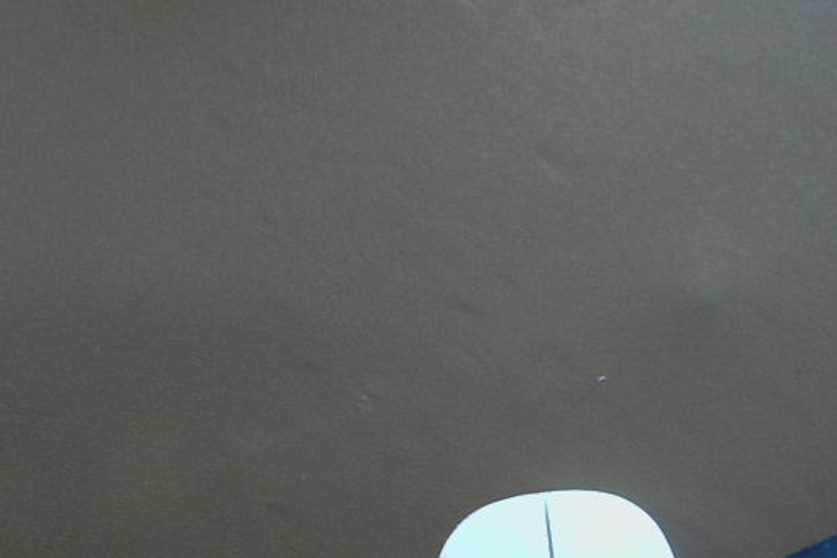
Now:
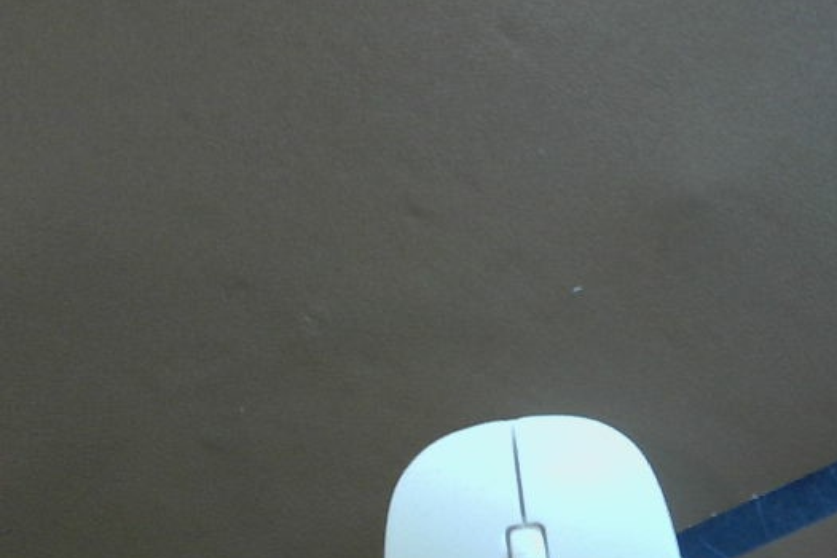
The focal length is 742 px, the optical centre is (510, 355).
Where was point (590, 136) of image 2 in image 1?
[616, 246]
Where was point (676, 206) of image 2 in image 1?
[690, 308]
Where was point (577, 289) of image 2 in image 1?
[603, 378]
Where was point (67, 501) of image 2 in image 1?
[143, 555]
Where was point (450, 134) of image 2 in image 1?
[494, 241]
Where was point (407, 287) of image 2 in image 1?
[453, 372]
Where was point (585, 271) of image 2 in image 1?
[610, 363]
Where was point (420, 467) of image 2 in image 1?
[462, 533]
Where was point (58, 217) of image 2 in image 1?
[149, 303]
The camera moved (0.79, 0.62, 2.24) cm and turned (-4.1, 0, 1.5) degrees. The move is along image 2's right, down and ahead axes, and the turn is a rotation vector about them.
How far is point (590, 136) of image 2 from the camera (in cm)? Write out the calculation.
Match in image 1: (616, 246)
Lens distortion: small
Corrected for the turn = (616, 246) rotated by (4.1, 0, -1.5) degrees = (614, 188)
Parallax in y = 188 − 136 = 52 px
Pixels from centre = 188 − 355 = -167 px
Depth = (focal length × move down − pixels from centre × move ahead) / parallax = (742 × 0.62 − (-167) × 2.24) / 52 = (460.04 − (-374.08)) / 52 = 834.12 / 52 = 16.0 cm
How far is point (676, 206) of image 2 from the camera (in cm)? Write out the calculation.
Match in image 1: (690, 308)
Lens distortion: small
Corrected for the turn = (690, 308) rotated by (4.1, 0, -1.5) degrees = (689, 250)
Parallax in y = 250 − 206 = 44 px
Pixels from centre = 250 − 355 = -105 px
Depth = (focal length × move down − pixels from centre × move ahead) / parallax = (742 × 0.62 − (-105) × 2.24) / 44 = (460.04 − (-235.2)) / 44 = 695.24 / 44 = 15.8 cm
